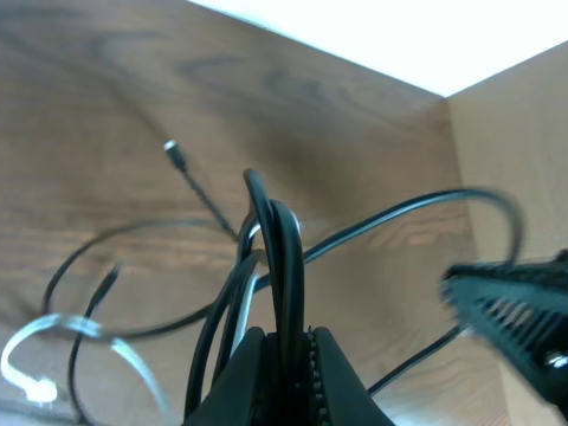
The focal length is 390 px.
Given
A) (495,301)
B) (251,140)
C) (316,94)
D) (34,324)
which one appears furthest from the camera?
(316,94)

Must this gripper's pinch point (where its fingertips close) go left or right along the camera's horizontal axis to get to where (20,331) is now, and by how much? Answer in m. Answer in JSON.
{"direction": "left", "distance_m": 0.225}

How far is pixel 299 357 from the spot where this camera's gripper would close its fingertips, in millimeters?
13

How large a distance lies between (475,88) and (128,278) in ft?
2.796

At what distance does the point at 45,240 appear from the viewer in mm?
352

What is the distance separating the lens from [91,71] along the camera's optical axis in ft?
1.339

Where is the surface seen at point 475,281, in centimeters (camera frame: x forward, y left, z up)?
(19.4, -9.8, -3.5)

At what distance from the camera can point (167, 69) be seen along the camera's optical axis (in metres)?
0.465

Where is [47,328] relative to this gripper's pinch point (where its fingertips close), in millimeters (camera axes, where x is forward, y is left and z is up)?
(245, 209, -68)

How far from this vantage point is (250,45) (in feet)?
1.830

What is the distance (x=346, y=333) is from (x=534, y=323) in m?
0.394

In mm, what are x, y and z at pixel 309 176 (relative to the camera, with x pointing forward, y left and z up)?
(581, -39, 54)

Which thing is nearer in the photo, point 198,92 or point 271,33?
point 198,92

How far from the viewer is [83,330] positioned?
0.357 m

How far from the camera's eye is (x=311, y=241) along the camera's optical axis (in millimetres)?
559

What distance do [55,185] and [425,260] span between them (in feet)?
2.056

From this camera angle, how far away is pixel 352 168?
2.131 ft

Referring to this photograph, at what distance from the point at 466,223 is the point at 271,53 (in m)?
0.591

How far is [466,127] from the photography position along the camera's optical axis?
0.895 m

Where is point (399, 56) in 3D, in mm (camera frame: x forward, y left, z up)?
(723, -219, 297)

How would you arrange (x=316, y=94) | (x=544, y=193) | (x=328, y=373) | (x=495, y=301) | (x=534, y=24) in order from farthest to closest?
(x=544, y=193) → (x=534, y=24) → (x=316, y=94) → (x=495, y=301) → (x=328, y=373)

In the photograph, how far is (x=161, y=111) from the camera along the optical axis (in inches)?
17.68

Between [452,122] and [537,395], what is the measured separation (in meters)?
0.843

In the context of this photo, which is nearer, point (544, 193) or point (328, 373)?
point (328, 373)

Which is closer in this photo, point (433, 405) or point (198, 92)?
point (198, 92)

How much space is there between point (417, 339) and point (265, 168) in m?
0.411

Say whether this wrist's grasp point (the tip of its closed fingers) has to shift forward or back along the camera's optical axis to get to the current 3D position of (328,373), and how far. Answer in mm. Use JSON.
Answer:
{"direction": "back", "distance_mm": 26}
